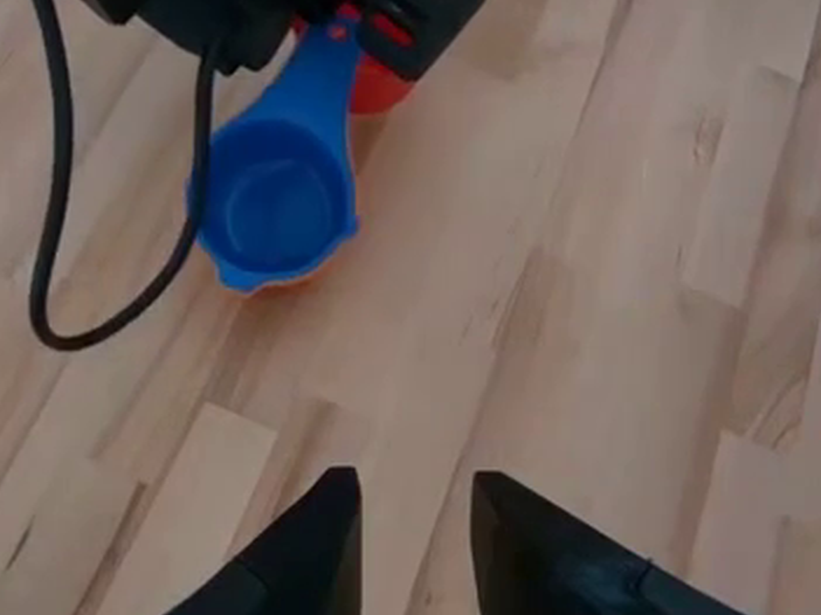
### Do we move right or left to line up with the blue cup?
Left.

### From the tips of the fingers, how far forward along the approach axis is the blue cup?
Approx. 10.0 inches.

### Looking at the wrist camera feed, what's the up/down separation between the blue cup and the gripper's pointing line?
Up: 0.4 inches.

